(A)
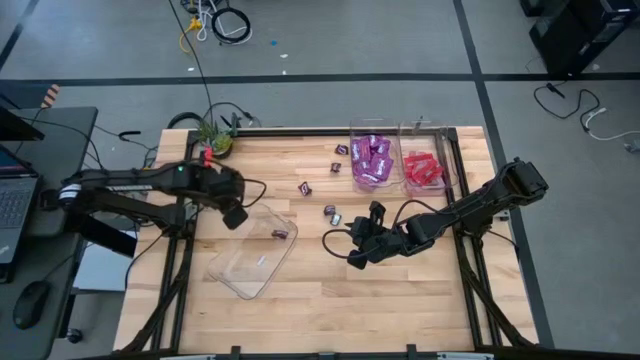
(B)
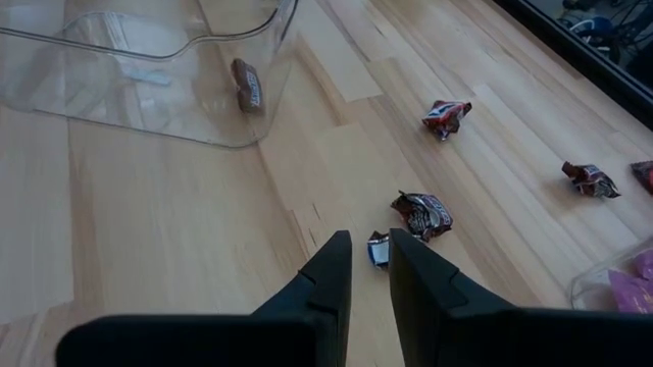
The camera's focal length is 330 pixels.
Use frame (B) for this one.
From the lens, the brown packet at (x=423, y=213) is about 0.23 m away.
